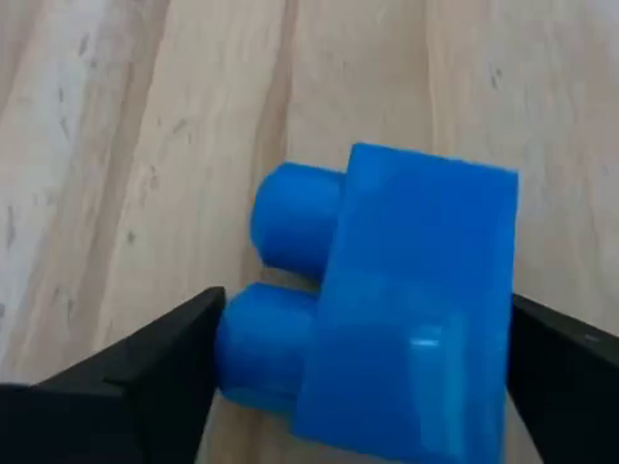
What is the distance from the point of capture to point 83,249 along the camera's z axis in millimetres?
121

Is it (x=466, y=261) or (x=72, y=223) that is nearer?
(x=466, y=261)

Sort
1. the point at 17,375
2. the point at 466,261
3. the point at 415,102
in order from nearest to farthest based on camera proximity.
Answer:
the point at 466,261 → the point at 17,375 → the point at 415,102

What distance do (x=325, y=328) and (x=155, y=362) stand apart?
0.030 meters

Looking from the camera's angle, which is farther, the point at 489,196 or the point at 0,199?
the point at 0,199

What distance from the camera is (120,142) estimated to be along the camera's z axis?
0.133 metres

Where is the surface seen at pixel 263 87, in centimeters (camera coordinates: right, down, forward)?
(-1.5, -4.8, 13.9)

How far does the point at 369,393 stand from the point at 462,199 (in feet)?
0.138

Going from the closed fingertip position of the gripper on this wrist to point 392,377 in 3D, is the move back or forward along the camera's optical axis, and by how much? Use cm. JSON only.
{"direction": "back", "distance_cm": 3.6}

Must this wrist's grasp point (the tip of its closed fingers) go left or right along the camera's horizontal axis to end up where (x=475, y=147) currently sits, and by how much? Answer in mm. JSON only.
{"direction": "right", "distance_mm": 38}

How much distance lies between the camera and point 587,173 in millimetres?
125

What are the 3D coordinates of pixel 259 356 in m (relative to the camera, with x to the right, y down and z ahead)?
(-0.010, 0.025, 0.084)

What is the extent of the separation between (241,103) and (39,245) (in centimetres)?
7.4

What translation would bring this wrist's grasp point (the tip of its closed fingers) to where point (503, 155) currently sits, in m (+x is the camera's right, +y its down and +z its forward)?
(0.047, -0.043, 0.019)

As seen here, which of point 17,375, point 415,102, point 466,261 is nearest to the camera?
point 466,261

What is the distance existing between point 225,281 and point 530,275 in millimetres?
85

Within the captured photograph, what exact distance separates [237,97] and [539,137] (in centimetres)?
9.8

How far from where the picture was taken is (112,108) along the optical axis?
0.138 meters

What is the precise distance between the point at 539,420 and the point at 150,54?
155mm

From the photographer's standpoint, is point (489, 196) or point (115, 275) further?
point (115, 275)

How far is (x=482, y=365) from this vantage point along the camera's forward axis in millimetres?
73

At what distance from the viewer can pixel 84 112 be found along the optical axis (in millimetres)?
138

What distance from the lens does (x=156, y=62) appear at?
0.473 feet

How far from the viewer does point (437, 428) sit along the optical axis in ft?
0.231

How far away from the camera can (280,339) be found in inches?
3.29

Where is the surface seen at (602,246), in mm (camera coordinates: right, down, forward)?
(84, 4, 117)

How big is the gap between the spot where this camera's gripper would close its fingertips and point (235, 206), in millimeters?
47
